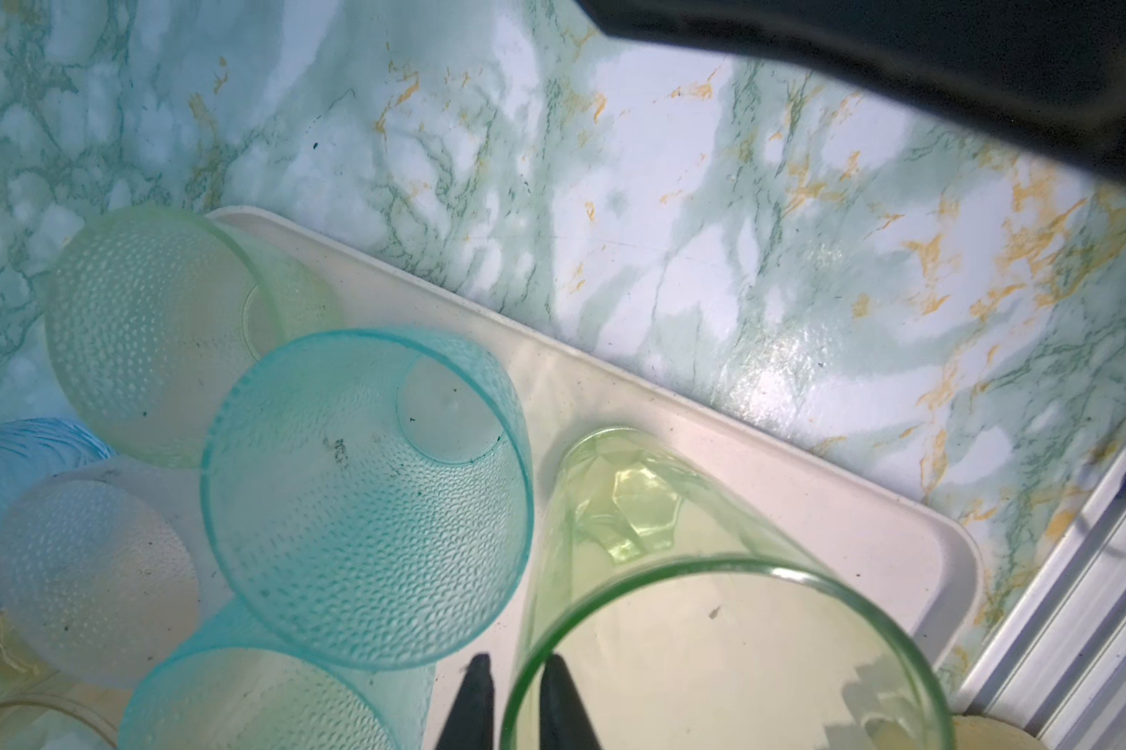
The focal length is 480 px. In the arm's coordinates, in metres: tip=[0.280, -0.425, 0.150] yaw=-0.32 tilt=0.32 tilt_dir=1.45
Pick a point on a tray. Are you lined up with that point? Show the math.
Tray: pixel (907, 557)
Going straight down, the gripper lands at: (512, 618)
Offset right in the picture ≈ 0.178 m
Offset up in the picture ≈ -0.037 m, ignoring height (the point only appears above the landing spot because of the viewpoint)
Picture right, in the arm's axes = (cos(yaw), sin(yaw)) = (cos(-0.32), sin(-0.32)) = (0.949, -0.315)
Picture up, in the arm's axes = (-sin(yaw), cos(yaw)) = (0.315, 0.949)
Move = offset right × picture right + offset up × picture up = 0.178 × (0.949, -0.315) + (-0.037) × (0.315, 0.949) = (0.157, -0.091) m
Goal = tip + move = (0.280, -0.425) + (0.157, -0.091) = (0.437, -0.516) m
Distance to move = √(0.157² + (-0.091)²) = 0.181 m
Lined up (within 0.02 m)? 0.181 ≥ 0.02, so no
